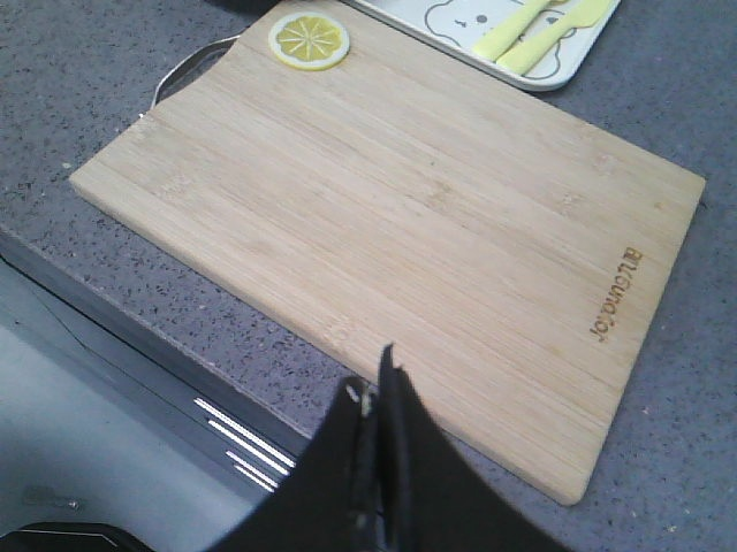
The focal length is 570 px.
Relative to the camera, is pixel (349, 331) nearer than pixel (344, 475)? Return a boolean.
False

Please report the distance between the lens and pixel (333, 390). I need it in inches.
11.9

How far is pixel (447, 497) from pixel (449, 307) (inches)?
9.7

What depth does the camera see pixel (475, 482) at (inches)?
2.9

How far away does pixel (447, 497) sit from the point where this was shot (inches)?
2.8

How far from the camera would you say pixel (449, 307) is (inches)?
12.4

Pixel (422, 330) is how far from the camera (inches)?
12.1

